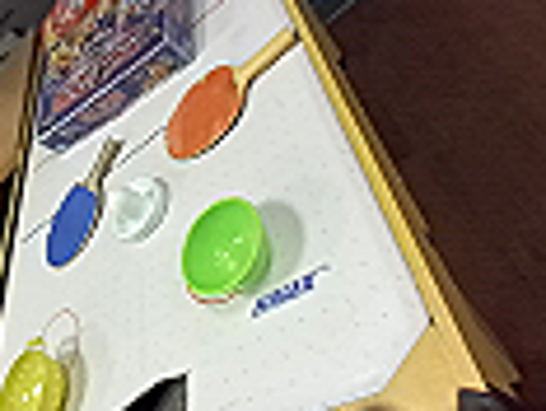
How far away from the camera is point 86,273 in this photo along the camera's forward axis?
658mm

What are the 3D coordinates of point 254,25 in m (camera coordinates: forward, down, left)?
(0.675, -0.287, 0.030)

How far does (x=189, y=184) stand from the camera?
605 millimetres

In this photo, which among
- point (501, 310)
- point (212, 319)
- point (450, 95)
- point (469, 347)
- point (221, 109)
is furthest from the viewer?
point (450, 95)

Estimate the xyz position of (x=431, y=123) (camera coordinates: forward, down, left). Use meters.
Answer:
(1.301, -0.248, -0.479)

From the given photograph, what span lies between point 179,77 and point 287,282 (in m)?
0.47

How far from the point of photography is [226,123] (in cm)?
59.2

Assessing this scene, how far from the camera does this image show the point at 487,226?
108.4 cm

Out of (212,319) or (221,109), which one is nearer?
(212,319)

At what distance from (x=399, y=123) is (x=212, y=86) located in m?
0.88

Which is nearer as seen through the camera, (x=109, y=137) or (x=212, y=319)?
(x=212, y=319)

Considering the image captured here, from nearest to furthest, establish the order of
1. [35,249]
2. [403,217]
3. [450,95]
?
[403,217] < [35,249] < [450,95]

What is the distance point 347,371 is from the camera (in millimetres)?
358

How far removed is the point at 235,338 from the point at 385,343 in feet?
0.54

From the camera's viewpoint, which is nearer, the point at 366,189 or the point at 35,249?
the point at 366,189

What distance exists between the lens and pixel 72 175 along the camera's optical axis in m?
0.85

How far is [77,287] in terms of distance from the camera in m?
0.66

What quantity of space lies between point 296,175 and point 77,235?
43.9 cm

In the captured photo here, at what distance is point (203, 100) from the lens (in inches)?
25.78

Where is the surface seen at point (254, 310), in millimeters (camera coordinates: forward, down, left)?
(447, 112, 20)

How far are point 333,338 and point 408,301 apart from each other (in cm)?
7.5

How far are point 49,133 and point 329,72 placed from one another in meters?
0.63

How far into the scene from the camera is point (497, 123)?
117.6 cm
